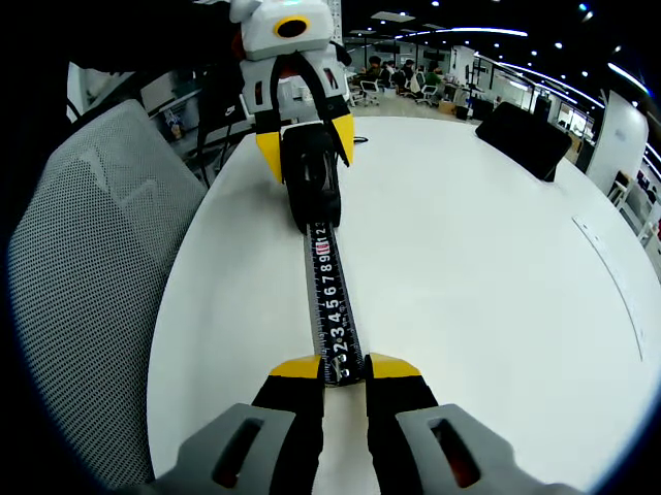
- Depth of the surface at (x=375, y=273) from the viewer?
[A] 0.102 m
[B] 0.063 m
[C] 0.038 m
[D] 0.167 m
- D
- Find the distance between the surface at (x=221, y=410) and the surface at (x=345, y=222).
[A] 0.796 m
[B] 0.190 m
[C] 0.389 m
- B
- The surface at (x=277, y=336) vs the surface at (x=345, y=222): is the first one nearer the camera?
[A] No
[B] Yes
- B
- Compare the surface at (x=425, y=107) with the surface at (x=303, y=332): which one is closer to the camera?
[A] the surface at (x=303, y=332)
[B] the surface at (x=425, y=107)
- A
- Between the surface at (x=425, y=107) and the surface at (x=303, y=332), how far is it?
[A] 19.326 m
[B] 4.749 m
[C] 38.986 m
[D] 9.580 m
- B
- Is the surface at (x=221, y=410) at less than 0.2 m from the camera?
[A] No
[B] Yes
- B
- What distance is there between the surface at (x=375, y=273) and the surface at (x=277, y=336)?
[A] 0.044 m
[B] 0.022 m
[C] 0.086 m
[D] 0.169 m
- C
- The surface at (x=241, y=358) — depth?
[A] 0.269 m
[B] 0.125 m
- B
